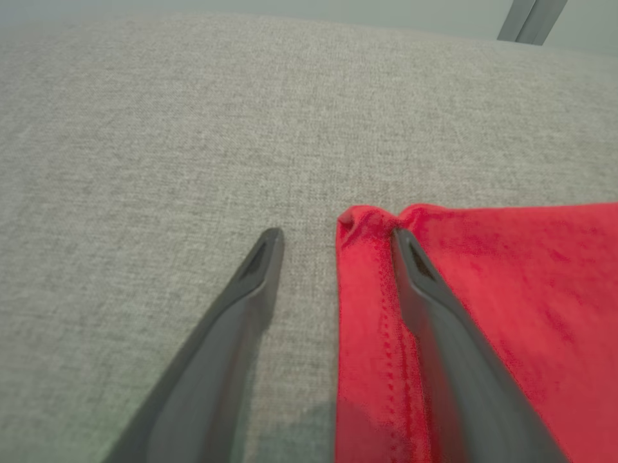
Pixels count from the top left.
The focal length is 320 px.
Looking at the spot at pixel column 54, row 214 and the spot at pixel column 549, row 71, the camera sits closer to the spot at pixel column 54, row 214.
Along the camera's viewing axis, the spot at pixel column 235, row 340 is 3 inches out.
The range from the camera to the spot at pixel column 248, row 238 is 4 inches.
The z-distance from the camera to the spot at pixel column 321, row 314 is 3 inches.
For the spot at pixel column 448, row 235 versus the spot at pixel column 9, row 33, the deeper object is the spot at pixel column 9, row 33.
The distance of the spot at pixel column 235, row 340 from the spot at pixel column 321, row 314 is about 1 inch.
